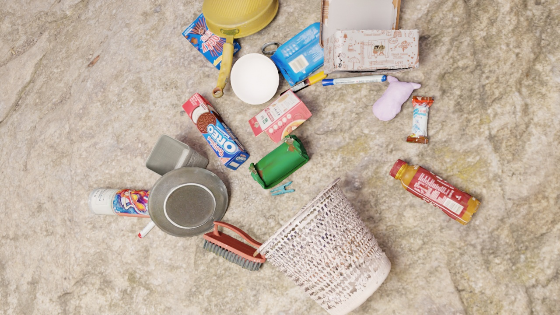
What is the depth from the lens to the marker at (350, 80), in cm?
92.2
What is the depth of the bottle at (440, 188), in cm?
80.3
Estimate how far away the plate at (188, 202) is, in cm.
89.8
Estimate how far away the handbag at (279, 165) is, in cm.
88.0
